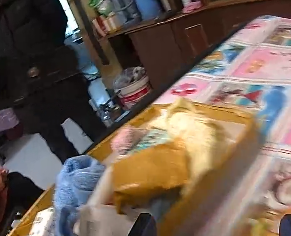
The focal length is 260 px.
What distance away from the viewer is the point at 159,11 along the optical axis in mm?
1681

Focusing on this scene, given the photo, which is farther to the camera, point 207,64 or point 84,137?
point 84,137

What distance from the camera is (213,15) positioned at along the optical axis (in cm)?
141.9

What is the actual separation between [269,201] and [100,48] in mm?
2260

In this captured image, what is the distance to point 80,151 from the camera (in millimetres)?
2126

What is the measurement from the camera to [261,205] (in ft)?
0.650

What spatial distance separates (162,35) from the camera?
62.59 inches

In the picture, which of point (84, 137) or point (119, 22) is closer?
point (119, 22)

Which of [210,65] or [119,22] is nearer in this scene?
[210,65]

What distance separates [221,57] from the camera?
0.491 metres

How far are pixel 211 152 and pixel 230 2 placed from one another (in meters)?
1.327

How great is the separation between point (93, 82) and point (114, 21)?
1990 millimetres

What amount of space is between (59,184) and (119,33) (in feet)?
5.750

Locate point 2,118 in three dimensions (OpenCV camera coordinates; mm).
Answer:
(-2030, -69, 3214)

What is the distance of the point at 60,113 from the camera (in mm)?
1323

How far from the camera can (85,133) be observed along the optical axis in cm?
150.9

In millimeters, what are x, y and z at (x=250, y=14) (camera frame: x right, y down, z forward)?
(536, -589, 1255)
